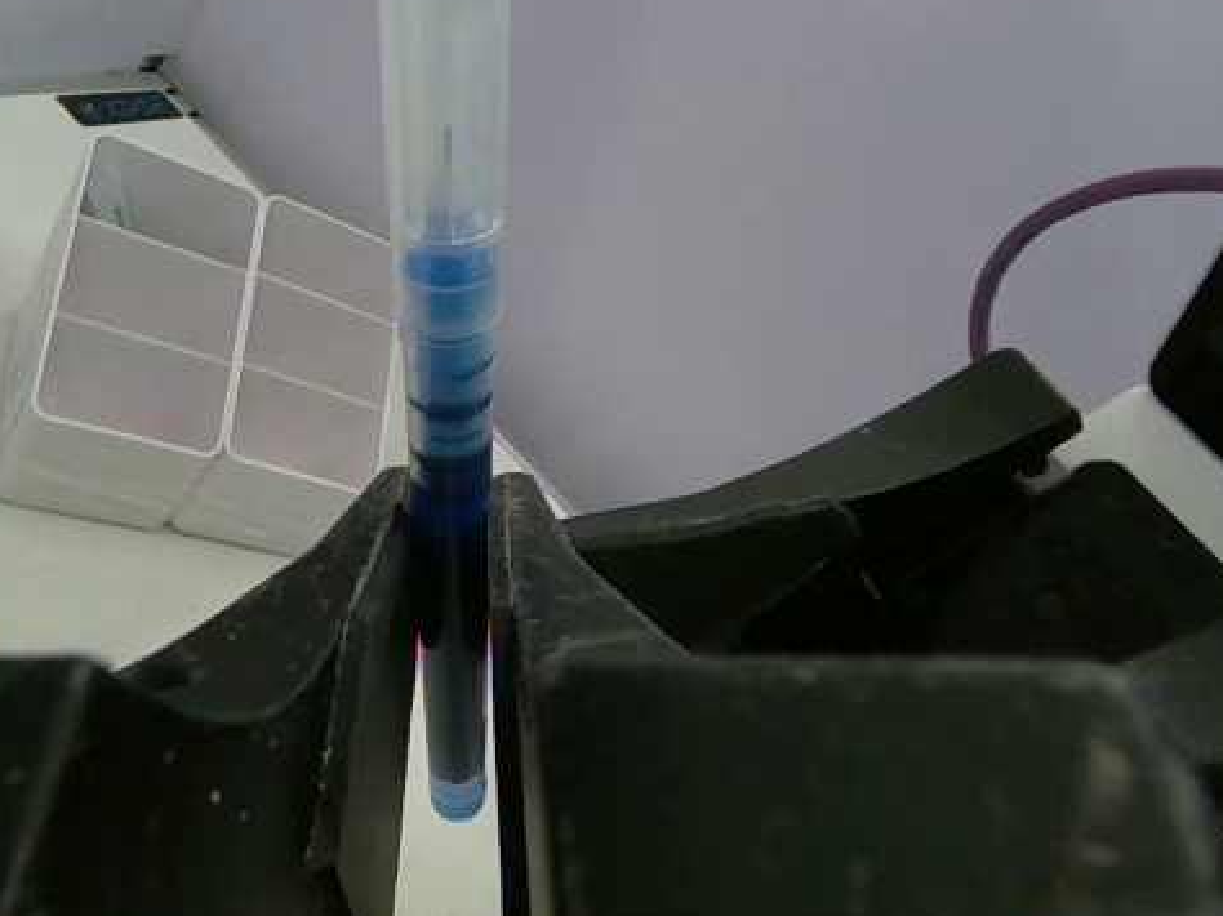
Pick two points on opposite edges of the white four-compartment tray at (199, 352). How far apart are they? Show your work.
Physical size ≈ 19.1 cm
Opposite edges: (172, 520), (238, 180)
Size in the image = √((238 - 172)² + (520 - 180)²) = 346 px
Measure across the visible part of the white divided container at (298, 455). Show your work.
Physical size ≈ 19.4 cm
Opposite edges: (260, 545), (352, 228)
Size in the image = √((352 - 260)² + (545 - 228)²) = 330 px
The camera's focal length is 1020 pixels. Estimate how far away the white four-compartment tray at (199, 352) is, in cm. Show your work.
Depth = focal length · physical size / size in the image = 1020 · 19.1 / 346 = 56.3 cm
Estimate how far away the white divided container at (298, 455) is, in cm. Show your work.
Depth = focal length · physical size / size in the image = 1020 · 19.4 / 330 = 60.0 cm
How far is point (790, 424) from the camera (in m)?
0.752
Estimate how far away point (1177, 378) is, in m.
0.196
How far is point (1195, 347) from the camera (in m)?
0.191
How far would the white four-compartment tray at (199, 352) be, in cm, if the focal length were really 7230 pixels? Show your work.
Depth = focal length · physical size / size in the image = 7230 · 19.1 / 346 = 399.1 cm
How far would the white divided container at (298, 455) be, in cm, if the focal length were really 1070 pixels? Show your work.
Depth = focal length · physical size / size in the image = 1070 · 19.4 / 330 = 62.9 cm
